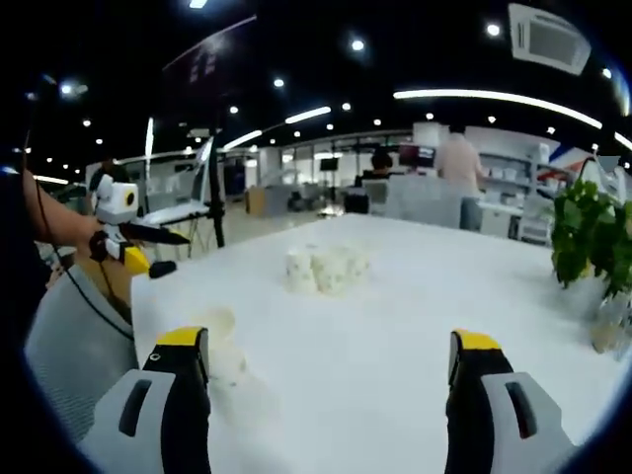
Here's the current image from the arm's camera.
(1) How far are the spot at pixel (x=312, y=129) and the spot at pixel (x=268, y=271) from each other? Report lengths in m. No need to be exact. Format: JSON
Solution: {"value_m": 6.00}
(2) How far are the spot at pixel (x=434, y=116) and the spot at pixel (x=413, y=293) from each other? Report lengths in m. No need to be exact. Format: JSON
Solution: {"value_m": 5.39}
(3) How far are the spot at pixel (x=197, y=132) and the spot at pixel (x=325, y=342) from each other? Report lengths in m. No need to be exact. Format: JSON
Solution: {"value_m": 6.23}
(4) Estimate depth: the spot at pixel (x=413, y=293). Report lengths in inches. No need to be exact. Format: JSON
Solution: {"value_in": 16}
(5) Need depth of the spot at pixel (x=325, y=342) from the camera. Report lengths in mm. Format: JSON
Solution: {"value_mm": 282}
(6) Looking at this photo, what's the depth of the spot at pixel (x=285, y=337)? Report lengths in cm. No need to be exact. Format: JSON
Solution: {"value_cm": 29}
